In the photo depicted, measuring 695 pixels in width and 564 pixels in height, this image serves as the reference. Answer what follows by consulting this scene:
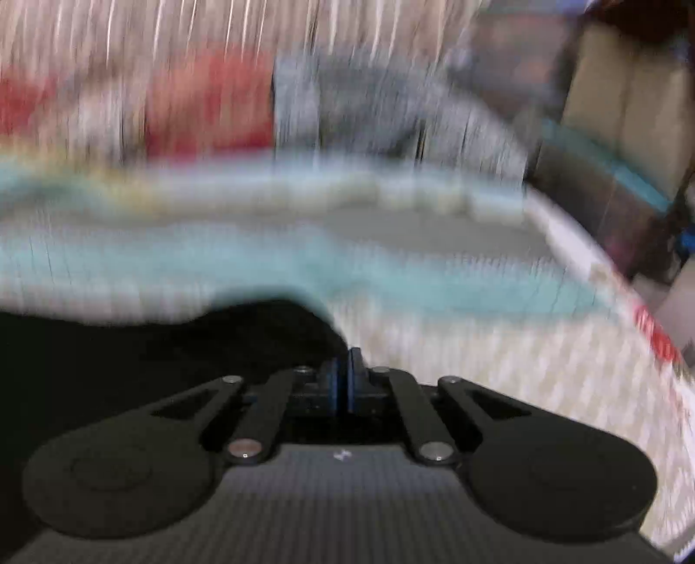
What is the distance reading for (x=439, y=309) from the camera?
273 mm

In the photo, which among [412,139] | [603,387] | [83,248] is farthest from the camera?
[412,139]

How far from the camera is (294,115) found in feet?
1.680

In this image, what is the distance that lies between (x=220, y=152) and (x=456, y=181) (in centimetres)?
40.1

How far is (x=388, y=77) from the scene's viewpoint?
576mm

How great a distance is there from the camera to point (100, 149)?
43.1 cm

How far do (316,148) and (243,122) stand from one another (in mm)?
136

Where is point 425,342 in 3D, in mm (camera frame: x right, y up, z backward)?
(68, -49, -241)

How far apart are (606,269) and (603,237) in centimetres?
12.5

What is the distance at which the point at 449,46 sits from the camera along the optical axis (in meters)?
0.942

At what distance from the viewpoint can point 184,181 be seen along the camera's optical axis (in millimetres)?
416

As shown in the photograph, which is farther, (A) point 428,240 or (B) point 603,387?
(A) point 428,240

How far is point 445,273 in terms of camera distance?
12.48 inches

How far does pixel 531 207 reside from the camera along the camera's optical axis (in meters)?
0.486

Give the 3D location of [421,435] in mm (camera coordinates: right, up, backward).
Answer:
(18, -33, -60)

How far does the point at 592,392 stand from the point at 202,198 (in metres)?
0.486

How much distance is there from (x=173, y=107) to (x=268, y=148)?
0.188 meters

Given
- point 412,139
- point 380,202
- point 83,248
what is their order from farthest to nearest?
point 412,139, point 380,202, point 83,248

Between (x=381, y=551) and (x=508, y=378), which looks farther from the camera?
(x=508, y=378)

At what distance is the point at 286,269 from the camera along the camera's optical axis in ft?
0.993

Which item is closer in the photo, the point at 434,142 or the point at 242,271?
the point at 242,271

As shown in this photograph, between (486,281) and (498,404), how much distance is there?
0.874ft

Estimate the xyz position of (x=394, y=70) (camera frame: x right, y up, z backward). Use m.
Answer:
(0.126, 0.458, -0.597)
